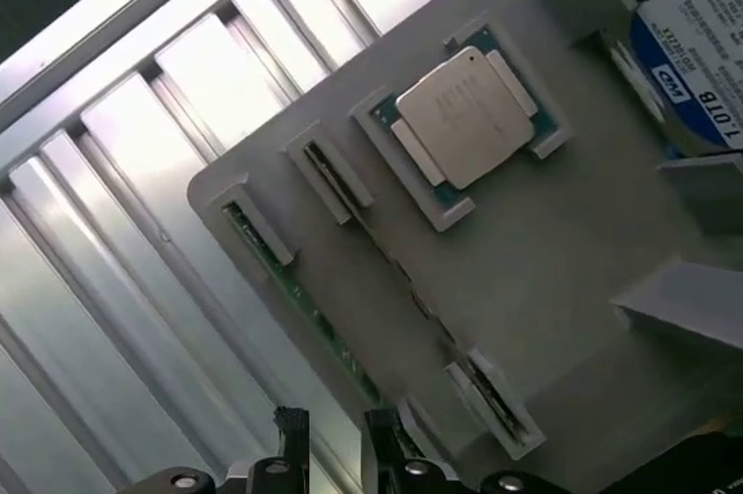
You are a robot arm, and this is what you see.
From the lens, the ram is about 20 cm away.
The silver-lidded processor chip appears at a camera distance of 20 cm.
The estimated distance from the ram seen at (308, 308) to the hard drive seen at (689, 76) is 15 cm.
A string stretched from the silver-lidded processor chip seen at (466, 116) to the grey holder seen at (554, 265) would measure 7 cm.
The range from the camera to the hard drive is 17 cm.
